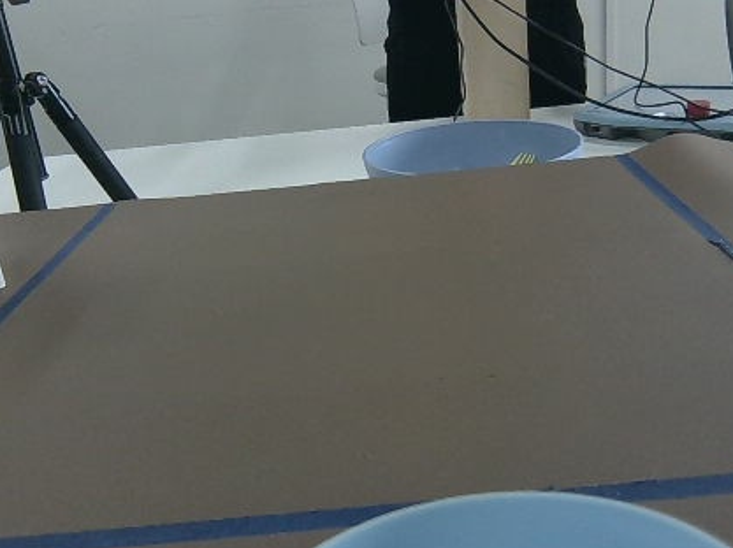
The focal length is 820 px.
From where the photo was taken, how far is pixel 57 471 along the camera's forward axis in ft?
1.04

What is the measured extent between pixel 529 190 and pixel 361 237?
136mm

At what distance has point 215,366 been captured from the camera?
1.252ft

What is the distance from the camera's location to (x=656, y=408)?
1.019 ft

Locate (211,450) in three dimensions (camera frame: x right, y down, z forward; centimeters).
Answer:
(-5.9, 6.8, 31.8)

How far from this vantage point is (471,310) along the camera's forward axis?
407 mm

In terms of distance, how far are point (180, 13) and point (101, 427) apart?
2.22 m

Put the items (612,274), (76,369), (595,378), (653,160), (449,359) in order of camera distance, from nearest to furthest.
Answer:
(595,378) < (449,359) < (76,369) < (612,274) < (653,160)

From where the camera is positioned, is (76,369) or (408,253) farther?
(408,253)

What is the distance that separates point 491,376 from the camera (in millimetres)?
346

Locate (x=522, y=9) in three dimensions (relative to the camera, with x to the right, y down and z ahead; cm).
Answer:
(22.3, -37.8, 115.4)

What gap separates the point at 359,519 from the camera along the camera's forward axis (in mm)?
271

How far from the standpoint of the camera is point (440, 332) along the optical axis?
387 mm

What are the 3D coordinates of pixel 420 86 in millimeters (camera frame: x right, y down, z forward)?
(96, -330, 1431)

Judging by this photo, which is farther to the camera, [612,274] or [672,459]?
[612,274]

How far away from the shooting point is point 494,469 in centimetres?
28.7

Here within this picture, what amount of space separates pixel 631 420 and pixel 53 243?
0.42 meters

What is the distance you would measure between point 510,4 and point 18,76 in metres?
0.68

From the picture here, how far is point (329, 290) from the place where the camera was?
0.45 m

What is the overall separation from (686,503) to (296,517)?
12.7cm

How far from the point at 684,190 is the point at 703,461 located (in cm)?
30.0

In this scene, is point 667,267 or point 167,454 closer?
point 167,454

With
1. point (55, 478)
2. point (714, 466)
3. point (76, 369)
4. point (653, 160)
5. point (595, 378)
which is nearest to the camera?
point (714, 466)
